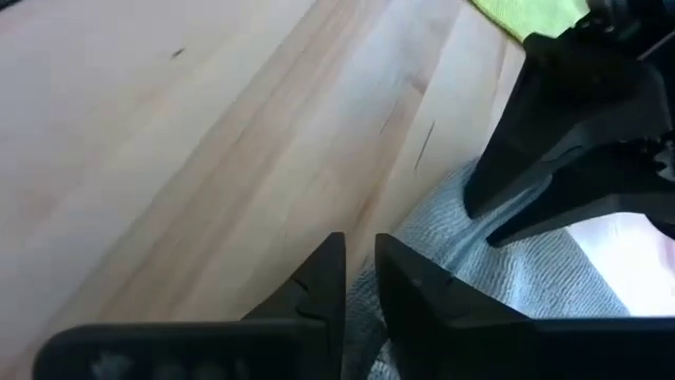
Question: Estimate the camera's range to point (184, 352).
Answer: approx. 3.5 cm

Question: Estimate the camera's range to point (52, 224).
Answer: approx. 9.5 cm

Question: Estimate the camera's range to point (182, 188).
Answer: approx. 11.5 cm

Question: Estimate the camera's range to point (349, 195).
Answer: approx. 14.6 cm

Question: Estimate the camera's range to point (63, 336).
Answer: approx. 3.4 cm

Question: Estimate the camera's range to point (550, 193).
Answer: approx. 16.8 cm

